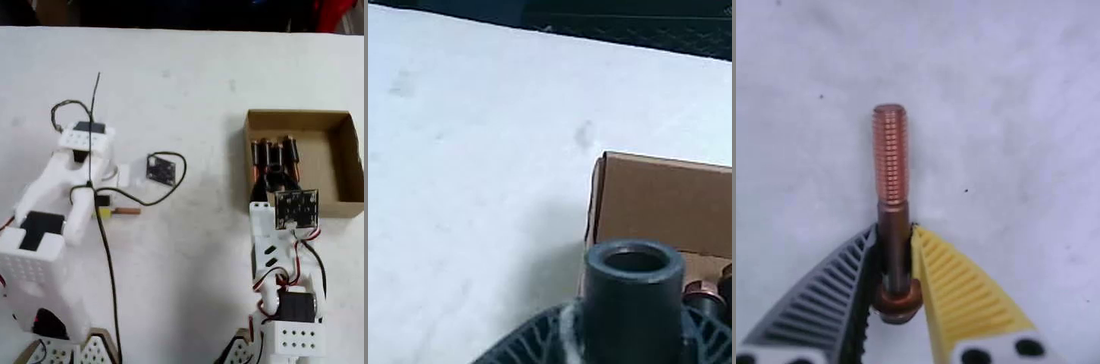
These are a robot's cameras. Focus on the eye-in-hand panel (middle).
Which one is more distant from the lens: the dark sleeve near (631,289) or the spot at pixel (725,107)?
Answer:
the spot at pixel (725,107)
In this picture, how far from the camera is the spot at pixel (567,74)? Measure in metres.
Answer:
~0.42 m
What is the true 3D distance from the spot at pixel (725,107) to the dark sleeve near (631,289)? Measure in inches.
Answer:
~12 in
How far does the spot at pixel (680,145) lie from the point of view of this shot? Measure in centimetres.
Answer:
~36 cm
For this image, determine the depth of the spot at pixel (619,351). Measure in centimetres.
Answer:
~11 cm
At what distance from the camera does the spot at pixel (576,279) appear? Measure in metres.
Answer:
~0.27 m
